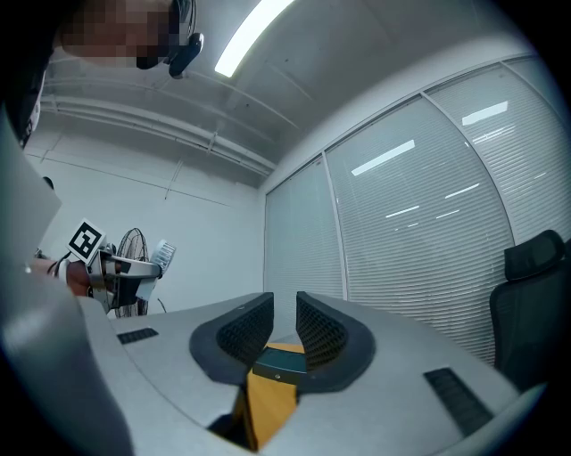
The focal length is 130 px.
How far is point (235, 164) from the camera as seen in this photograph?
230.0cm

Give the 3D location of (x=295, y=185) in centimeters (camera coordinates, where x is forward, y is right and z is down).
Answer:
(158.7, 12.2, -48.3)

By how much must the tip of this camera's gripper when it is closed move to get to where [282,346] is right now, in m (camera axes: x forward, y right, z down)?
(0.510, -0.012, 0.642)

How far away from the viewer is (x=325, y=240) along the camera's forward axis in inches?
43.75

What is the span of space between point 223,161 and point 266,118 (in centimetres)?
109.6

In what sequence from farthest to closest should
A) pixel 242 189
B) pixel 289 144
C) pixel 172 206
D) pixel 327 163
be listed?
pixel 242 189 → pixel 289 144 → pixel 172 206 → pixel 327 163

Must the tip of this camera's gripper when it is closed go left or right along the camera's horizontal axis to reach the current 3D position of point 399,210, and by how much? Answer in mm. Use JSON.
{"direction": "right", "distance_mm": 726}

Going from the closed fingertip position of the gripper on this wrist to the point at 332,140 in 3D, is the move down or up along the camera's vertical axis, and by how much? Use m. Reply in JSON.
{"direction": "up", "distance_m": 0.952}

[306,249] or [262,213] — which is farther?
[262,213]

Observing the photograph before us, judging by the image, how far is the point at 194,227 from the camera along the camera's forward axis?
1.546 metres

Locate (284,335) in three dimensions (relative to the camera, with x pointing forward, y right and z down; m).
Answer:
(1.198, -0.016, 1.165)

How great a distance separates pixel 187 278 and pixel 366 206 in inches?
74.91

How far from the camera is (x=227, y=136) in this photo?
2203 millimetres

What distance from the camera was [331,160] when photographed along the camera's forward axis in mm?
1220

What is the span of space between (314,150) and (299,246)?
1099 mm

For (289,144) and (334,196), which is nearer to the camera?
(334,196)

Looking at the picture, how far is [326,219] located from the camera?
3.750 ft

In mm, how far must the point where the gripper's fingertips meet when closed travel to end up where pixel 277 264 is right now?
1485

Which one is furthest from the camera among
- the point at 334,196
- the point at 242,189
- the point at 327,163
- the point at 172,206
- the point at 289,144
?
the point at 242,189

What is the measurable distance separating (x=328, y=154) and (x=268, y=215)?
44.89 inches

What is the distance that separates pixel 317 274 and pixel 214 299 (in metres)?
1.229

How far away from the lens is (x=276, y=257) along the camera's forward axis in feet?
5.206

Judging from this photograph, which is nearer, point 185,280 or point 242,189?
point 185,280

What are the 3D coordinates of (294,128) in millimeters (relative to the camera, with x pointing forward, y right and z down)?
(1887, 148, -1556)

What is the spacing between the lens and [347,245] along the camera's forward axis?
942 mm

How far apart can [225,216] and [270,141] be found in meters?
1.516

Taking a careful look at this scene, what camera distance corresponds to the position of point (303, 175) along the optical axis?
1.515m
